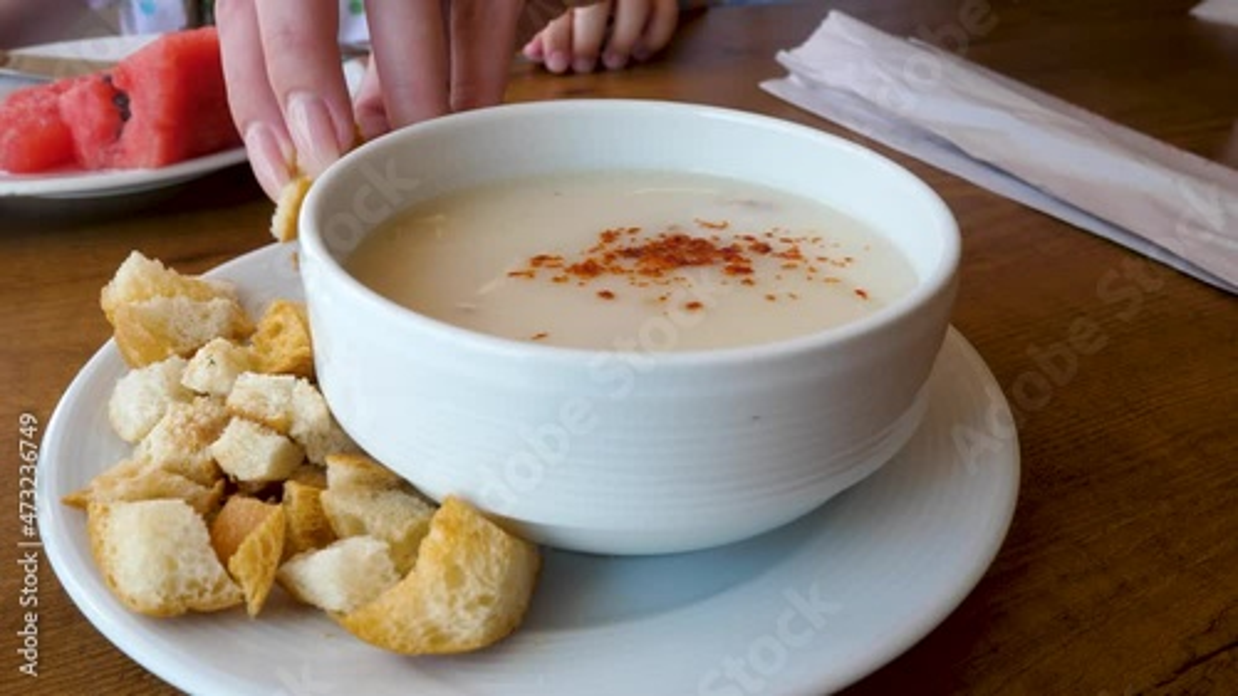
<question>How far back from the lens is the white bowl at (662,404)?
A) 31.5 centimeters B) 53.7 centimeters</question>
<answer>A)</answer>
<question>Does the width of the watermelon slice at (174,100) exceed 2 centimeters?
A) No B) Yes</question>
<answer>B)</answer>
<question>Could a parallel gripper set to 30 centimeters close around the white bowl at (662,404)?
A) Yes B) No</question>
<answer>A)</answer>
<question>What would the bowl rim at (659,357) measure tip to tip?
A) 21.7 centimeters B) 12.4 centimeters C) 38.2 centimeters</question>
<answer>B)</answer>
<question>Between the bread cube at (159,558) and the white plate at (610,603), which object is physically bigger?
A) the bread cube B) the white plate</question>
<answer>B)</answer>
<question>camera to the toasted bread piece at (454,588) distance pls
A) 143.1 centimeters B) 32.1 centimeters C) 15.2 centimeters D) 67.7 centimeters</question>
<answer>B)</answer>
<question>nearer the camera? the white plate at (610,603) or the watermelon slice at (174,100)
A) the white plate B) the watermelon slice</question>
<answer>A)</answer>
